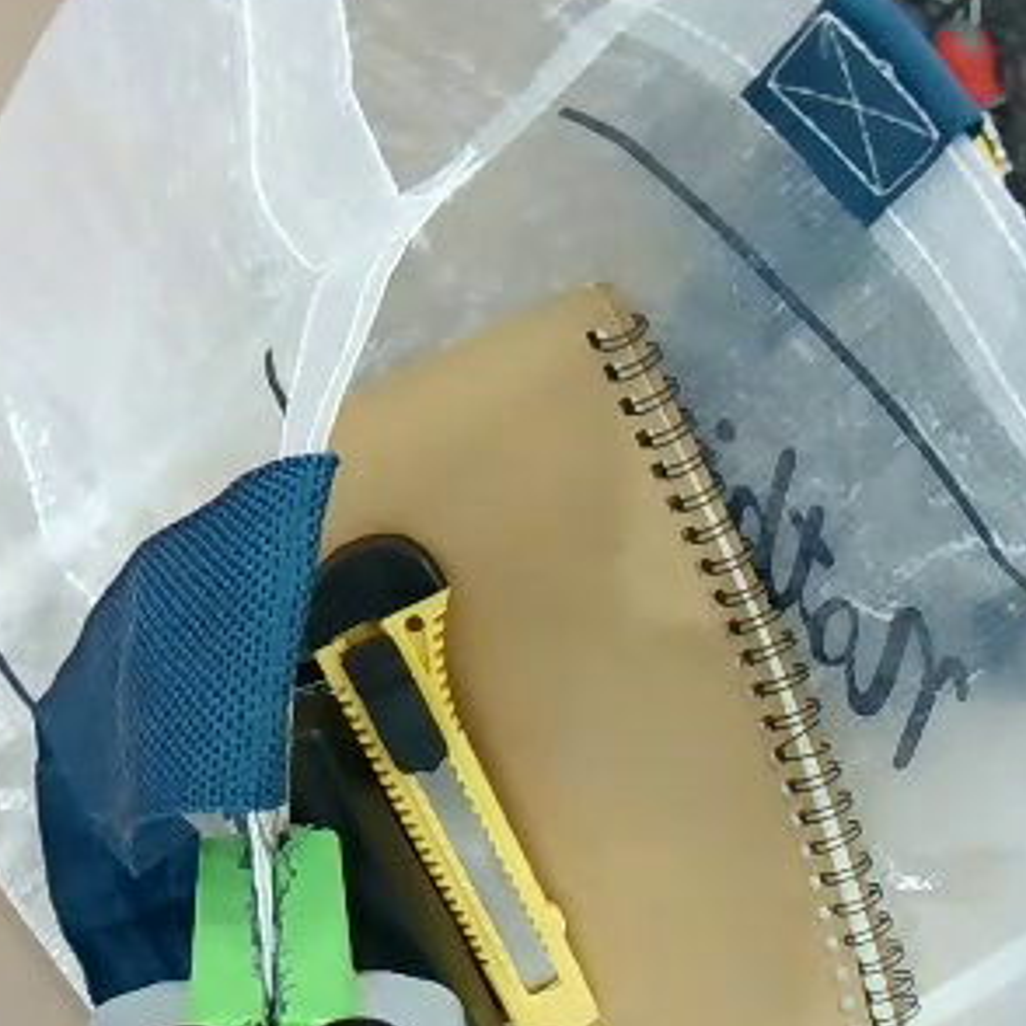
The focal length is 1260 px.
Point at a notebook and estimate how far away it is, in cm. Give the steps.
Pixel: (626, 664)
Edge pixels: (498, 786), (794, 646)
Span in the image = sqrt((794 - 498)^2 + (786 - 646)^2) = 327 px
True span: about 6.2 cm
Depth = focal length * true span / span in the image = 1260 * 6.2 / 327 = 23.9 cm
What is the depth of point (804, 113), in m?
0.170
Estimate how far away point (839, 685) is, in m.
0.216
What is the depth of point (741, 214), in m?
0.185
